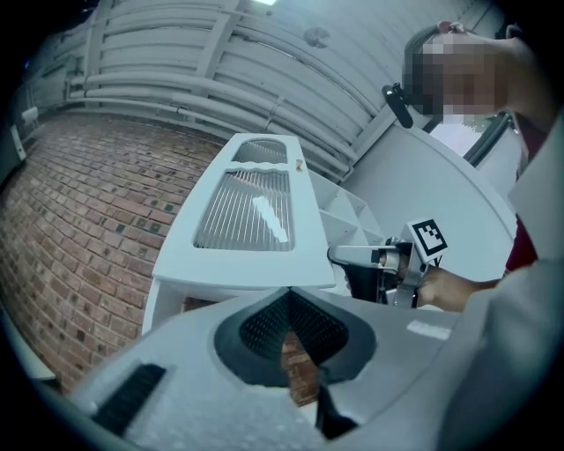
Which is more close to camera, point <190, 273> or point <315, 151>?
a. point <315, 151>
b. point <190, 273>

b. point <190, 273>

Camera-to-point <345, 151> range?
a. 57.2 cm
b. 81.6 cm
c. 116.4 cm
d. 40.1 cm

c. 116.4 cm

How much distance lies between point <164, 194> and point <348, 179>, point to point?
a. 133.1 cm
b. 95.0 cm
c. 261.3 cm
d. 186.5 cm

d. 186.5 cm

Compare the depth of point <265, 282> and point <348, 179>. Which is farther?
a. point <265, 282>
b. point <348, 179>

b. point <348, 179>

